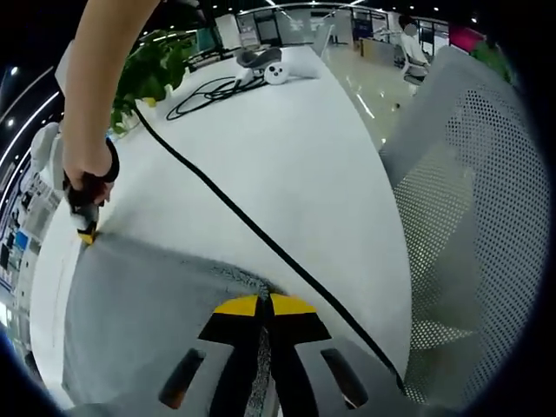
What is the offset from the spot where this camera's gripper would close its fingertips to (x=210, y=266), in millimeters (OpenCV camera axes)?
(-49, -5, 20)

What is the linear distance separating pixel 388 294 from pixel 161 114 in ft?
2.348

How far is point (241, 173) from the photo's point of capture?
21.1cm

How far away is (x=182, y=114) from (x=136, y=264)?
404 mm

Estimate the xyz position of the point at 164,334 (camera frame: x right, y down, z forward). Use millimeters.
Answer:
(-90, 104, 109)

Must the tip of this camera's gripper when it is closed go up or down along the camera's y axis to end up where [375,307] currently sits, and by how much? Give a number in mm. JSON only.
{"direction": "down", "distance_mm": 21}

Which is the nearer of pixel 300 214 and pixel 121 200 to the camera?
pixel 300 214

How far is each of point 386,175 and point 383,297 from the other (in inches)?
5.02

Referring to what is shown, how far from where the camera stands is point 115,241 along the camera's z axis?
18.2 centimetres

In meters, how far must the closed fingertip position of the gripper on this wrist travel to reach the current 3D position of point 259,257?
0.028

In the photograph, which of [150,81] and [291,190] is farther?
[150,81]

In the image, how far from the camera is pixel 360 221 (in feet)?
0.489

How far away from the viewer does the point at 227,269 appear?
0.462 feet

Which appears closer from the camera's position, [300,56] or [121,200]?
[121,200]

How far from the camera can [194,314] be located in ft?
0.391

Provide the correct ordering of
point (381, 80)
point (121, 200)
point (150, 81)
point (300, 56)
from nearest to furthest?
point (121, 200), point (150, 81), point (300, 56), point (381, 80)

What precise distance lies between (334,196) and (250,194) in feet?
0.276

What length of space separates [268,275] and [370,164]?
0.162 meters

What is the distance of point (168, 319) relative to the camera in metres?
0.118

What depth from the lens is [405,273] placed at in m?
0.114

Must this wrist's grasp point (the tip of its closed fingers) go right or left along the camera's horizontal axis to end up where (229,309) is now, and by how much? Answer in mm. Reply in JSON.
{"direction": "left", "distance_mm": 21}

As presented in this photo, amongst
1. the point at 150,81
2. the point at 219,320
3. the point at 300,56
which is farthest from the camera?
the point at 300,56

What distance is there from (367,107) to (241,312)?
240.5 cm

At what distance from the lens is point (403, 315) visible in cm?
9.6

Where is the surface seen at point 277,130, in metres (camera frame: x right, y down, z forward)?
(0.008, -0.118, 0.251)

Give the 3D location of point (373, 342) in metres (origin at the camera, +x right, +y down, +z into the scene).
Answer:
(0.073, 0.094, 0.092)

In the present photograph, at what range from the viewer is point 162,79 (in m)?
0.341
